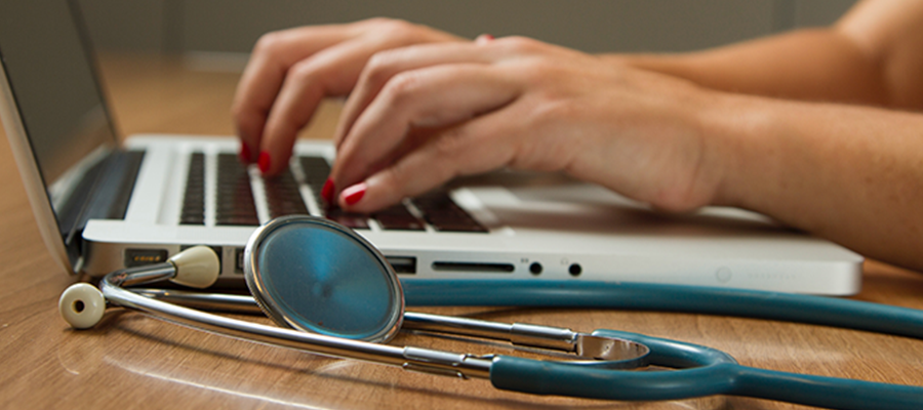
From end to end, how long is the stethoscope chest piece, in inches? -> 2 inches.
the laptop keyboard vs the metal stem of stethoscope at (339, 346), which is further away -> The laptop keyboard.
